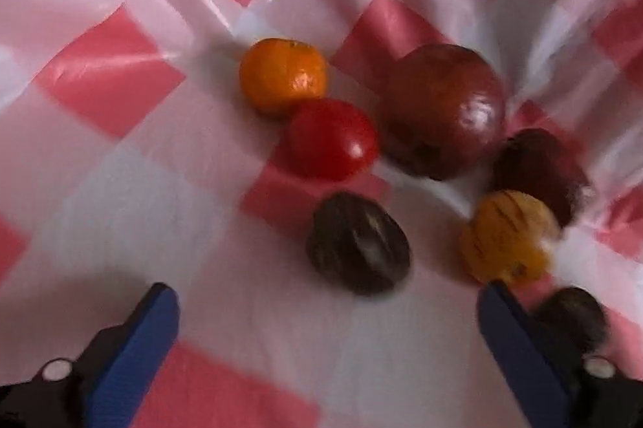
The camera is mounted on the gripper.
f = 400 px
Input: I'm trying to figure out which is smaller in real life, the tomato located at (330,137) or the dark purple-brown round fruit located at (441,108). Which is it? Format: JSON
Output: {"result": "tomato"}
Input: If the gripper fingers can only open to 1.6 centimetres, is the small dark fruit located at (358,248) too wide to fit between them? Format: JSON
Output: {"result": true}
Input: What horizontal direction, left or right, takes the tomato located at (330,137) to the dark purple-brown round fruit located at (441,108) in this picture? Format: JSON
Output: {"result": "right"}
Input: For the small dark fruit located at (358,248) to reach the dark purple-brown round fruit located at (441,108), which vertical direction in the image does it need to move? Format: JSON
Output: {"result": "up"}
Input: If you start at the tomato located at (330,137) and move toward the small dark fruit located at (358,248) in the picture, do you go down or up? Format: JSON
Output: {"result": "down"}
